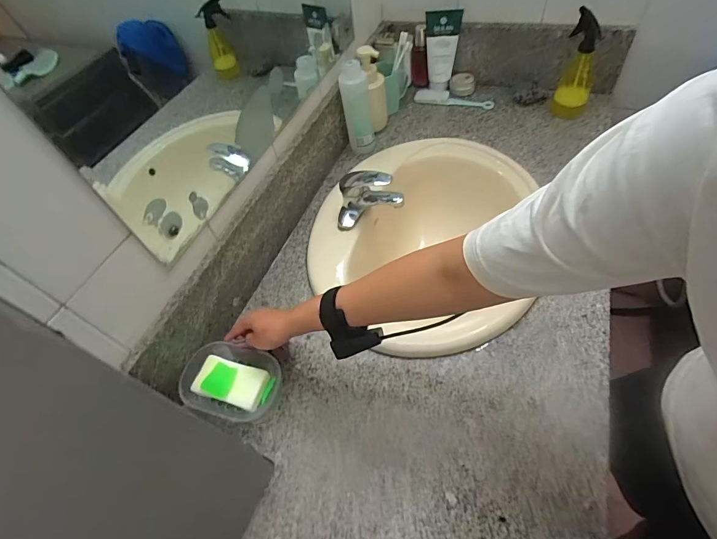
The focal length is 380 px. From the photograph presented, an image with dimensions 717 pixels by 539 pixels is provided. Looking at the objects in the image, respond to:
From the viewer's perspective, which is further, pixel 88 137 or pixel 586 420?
pixel 88 137

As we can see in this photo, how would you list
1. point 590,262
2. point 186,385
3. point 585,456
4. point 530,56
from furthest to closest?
1. point 530,56
2. point 186,385
3. point 585,456
4. point 590,262

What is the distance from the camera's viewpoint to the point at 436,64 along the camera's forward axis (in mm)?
960

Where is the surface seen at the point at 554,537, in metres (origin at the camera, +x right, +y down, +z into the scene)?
(0.228, 0.310, 0.463)

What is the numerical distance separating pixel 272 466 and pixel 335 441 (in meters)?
0.092

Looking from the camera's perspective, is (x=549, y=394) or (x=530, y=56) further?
(x=530, y=56)

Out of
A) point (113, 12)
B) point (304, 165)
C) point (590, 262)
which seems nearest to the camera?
point (590, 262)

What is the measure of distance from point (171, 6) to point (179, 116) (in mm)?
313

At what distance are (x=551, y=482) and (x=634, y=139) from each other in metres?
0.436

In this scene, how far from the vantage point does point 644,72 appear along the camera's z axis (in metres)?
0.848

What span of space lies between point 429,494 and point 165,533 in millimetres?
334

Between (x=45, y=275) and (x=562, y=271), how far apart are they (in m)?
0.488

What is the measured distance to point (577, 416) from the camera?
0.531 m

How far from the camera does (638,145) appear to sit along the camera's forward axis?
0.781 feet

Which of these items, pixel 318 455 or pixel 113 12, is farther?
pixel 113 12

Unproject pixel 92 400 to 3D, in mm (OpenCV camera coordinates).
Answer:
(-349, 170, 511)

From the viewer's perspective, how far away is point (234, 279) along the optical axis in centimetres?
65.4

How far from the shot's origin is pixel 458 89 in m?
0.976

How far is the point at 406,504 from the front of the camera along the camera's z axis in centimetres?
50.3

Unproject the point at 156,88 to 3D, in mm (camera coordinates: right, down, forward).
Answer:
(-693, -623, 1278)

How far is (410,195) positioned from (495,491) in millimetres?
561

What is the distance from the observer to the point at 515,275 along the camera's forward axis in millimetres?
337

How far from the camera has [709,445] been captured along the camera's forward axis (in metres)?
0.402
